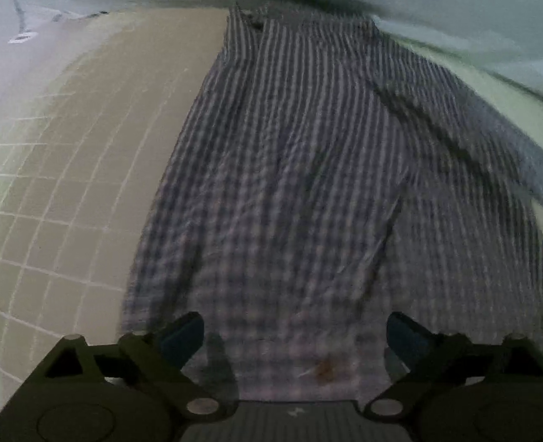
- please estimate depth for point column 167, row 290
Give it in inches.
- Point column 167, row 290 sits about 7.3in away.
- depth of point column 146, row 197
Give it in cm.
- Close to 22.6cm.
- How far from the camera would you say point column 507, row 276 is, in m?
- That's 0.215m.
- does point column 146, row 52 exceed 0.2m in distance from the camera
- Yes.
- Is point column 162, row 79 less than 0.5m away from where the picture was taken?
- Yes.
